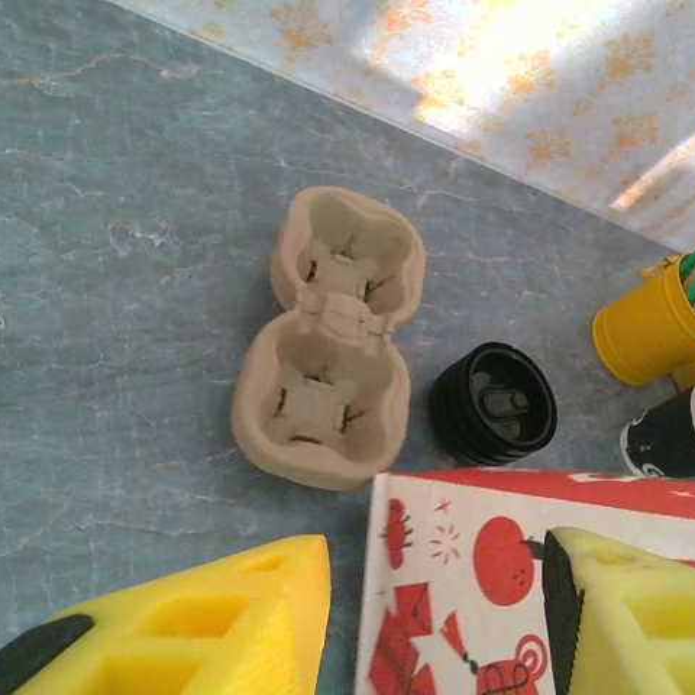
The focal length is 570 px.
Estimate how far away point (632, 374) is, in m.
0.584
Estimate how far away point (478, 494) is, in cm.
27.9
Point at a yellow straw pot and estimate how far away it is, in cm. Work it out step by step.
Position in the image: (647, 333)
Edges: (629, 292), (676, 367)
Size in the image = √((676 − 629)² + (367 − 292)²) = 89 px
Real size ≈ 8.6 cm
Depth = focal length × real size / size in the image = 570 × 8.6 / 89 = 55.1 cm
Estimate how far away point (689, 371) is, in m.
0.613
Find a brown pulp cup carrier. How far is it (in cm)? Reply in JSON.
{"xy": [320, 409], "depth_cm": 38.9}
